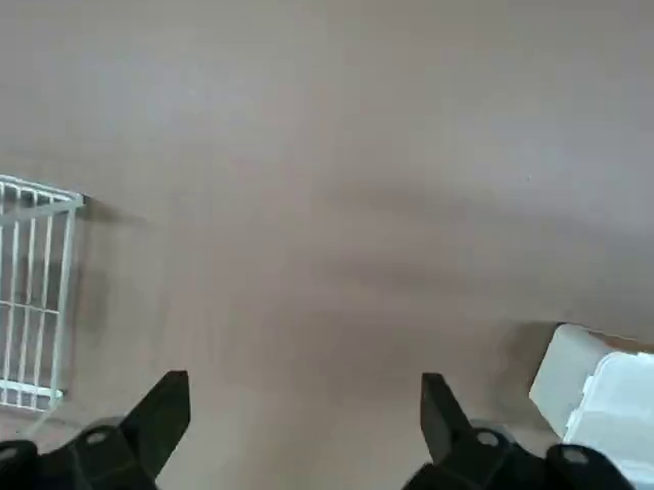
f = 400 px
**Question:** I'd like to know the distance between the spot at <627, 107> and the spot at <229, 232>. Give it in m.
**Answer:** Roughly 0.539 metres

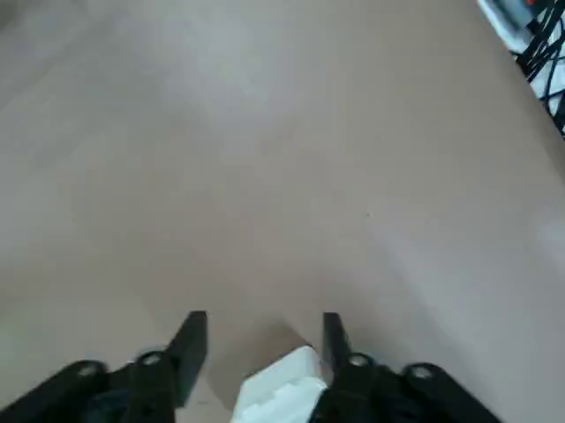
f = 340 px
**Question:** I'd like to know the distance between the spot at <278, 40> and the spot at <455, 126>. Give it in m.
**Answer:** Roughly 0.286 metres

